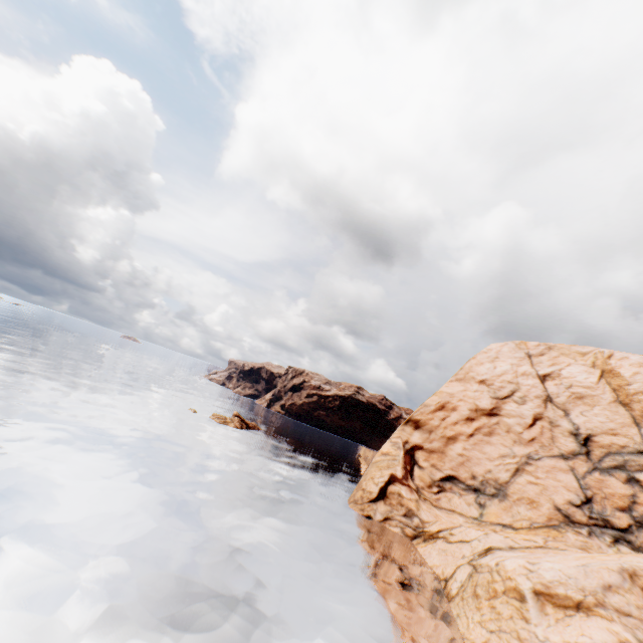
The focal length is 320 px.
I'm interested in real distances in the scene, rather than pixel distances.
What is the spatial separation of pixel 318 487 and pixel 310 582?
19037mm

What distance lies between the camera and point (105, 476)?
22.5 meters

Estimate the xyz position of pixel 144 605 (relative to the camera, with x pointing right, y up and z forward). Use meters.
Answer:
(-7.16, -11.46, 12.98)

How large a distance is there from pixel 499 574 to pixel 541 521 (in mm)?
16044

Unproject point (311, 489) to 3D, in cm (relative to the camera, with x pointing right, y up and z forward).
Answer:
(-105, -1848, 3531)

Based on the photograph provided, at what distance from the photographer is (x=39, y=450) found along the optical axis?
2291 cm

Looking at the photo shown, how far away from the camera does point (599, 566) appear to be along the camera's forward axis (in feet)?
57.6

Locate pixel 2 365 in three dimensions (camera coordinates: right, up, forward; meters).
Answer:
(-43.04, -5.90, 43.38)

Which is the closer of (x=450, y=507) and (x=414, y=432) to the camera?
(x=450, y=507)

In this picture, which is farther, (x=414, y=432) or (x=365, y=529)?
(x=414, y=432)

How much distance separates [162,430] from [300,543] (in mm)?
23798

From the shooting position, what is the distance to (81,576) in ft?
43.9

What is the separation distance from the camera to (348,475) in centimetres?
4788

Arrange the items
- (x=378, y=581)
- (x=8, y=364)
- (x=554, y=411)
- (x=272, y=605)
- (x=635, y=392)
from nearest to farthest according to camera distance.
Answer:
1. (x=272, y=605)
2. (x=378, y=581)
3. (x=635, y=392)
4. (x=554, y=411)
5. (x=8, y=364)

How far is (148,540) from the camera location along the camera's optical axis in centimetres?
1717

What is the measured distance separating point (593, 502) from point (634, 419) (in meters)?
9.87

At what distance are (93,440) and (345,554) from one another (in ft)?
75.7

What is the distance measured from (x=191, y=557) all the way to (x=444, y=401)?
3770cm

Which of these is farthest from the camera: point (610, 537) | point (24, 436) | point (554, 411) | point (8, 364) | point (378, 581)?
point (8, 364)

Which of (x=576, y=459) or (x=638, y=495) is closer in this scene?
(x=638, y=495)

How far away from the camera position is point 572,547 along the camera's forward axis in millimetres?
27750

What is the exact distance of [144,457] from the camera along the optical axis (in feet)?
92.5

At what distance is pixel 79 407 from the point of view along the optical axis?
36.4 metres
